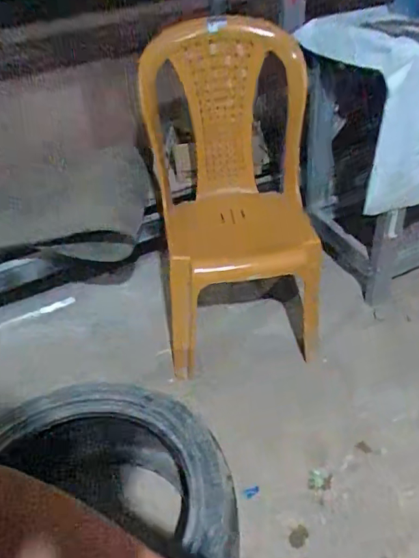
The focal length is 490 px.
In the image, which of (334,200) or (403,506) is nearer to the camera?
(403,506)

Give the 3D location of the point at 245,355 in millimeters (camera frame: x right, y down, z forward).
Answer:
(124, 264, 1664)

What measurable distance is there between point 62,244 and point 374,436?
1.007m

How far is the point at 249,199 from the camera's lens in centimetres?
136.4

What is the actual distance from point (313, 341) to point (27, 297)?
40.06 inches

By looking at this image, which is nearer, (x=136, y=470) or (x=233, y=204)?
(x=136, y=470)

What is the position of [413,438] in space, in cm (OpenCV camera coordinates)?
(53.0, 41.3, 124.0)

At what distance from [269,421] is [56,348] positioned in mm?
791

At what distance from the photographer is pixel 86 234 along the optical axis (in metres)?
1.393

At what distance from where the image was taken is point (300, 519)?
1106 millimetres

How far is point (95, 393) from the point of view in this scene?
1132mm

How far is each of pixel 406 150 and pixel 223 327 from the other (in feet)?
2.652

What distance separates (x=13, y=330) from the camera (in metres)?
1.748

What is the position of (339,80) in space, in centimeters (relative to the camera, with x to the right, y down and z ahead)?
(40.3, -61.3, 151.7)

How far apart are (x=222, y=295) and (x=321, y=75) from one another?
0.759 m

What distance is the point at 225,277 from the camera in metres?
1.280

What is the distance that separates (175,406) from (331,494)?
42.8 centimetres

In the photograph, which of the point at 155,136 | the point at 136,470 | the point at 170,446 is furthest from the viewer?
the point at 155,136

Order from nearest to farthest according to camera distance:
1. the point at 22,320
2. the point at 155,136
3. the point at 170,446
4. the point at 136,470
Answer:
the point at 170,446, the point at 136,470, the point at 155,136, the point at 22,320

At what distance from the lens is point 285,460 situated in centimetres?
129.8

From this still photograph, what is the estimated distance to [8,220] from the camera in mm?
1307

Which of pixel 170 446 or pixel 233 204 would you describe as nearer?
pixel 170 446

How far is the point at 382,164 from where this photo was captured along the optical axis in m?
1.319
